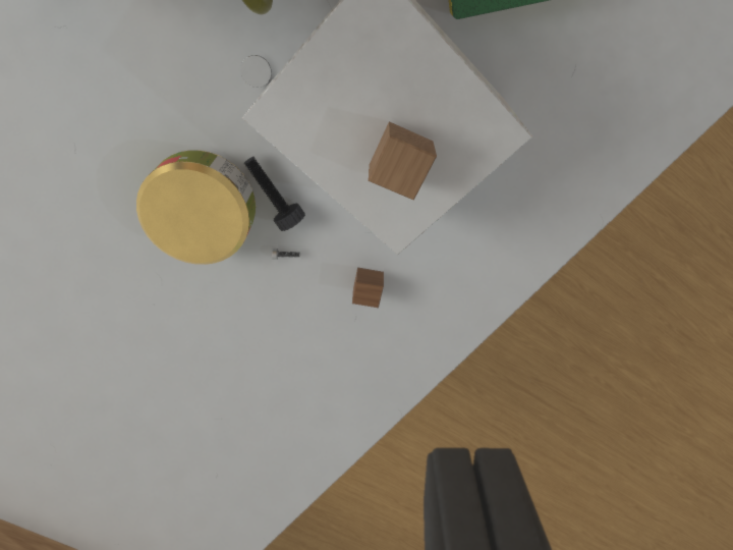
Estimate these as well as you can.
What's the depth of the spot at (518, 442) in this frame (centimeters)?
166.6cm
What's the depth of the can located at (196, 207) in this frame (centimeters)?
41.9cm
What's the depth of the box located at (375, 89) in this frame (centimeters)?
31.9cm
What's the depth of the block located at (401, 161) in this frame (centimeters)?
31.1cm
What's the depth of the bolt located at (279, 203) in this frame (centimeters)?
43.6cm
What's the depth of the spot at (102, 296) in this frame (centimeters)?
50.5cm
